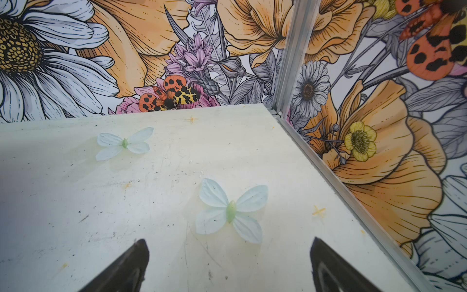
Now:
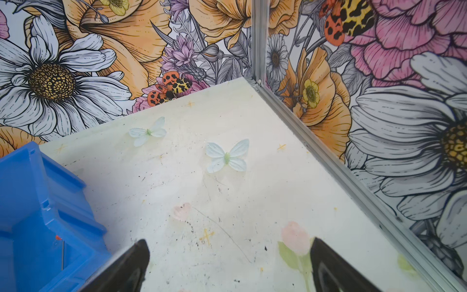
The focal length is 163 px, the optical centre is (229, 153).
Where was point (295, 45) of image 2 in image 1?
[344, 76]
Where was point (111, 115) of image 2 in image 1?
[85, 111]
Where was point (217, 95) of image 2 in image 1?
[229, 117]
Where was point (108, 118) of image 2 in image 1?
[80, 113]
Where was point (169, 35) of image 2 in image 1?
[185, 30]
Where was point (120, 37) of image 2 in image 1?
[118, 14]
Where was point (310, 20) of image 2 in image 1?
[380, 44]
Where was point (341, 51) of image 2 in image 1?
[440, 88]
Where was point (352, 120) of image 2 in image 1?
[444, 197]
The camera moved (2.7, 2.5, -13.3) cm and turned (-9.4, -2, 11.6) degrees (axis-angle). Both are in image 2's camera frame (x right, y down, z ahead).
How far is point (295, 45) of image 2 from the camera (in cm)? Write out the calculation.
Match in image 1: (344, 76)
Lens distortion: small, but non-square pixels can throw off triangulation
Estimated depth ≈ 40.0 cm
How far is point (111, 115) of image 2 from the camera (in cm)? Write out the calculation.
Match in image 1: (85, 111)
Lens distortion: small
Without the rotation = (85, 111) rotated by (9.4, 2, -11.6) degrees = (81, 113)
Disparity in x = 81 - 111 = -30 px
Pixels from centre = 81 - 229 = -148 px
Depth = (focal length * move right - pixels from centre * move ahead) / disparity = (163 * 2.7 - (-148) * (-13.3)) / (-30) = (440.1 - 1968.4) / (-30) = -1528.3 / (-30) = 50.9 cm
